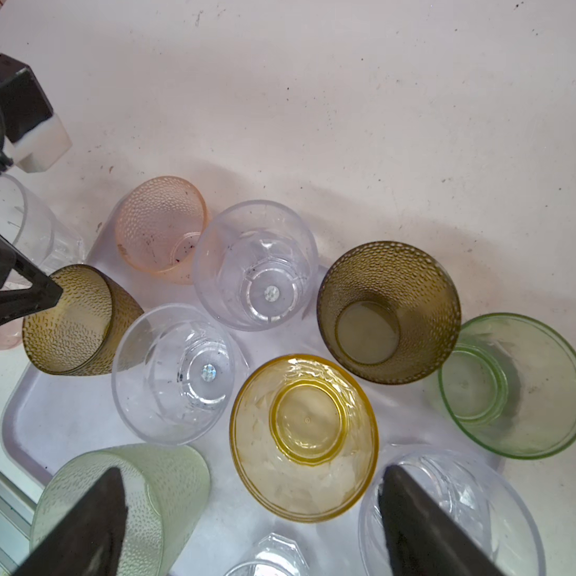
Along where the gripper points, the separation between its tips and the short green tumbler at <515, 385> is 12.8 cm.
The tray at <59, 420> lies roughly 30.1 cm from the fingertips.
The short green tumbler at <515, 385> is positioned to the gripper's right.
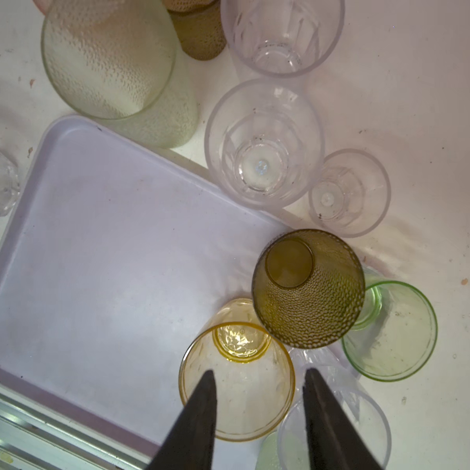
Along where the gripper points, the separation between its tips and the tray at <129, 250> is 17.6 cm.
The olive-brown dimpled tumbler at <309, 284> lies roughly 9.6 cm from the fingertips.
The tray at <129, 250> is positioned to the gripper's left.
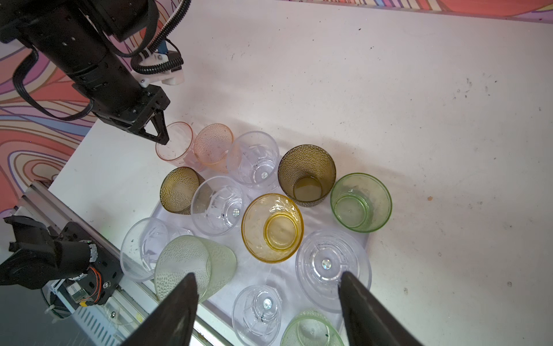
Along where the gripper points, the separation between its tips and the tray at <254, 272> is 15.9 cm.
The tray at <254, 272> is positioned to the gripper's left.
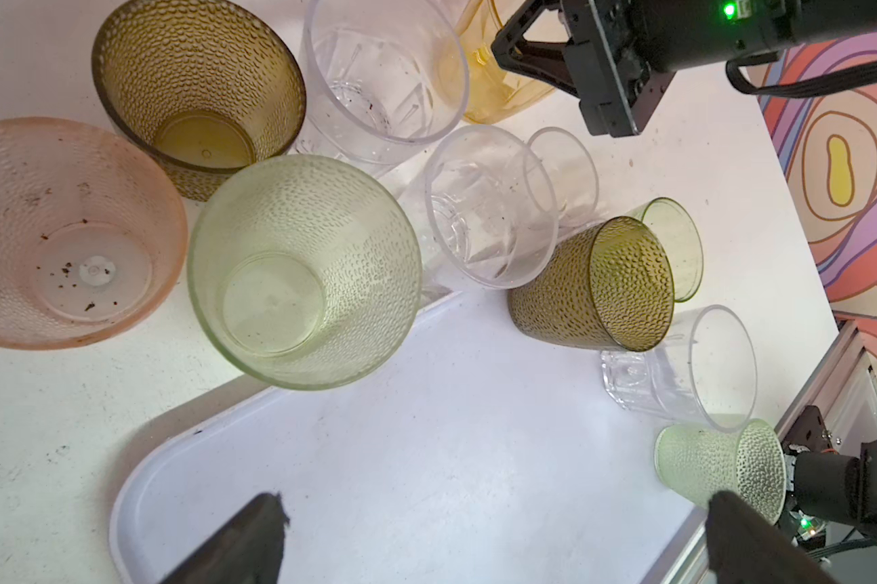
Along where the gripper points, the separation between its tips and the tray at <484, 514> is 13.8 cm.
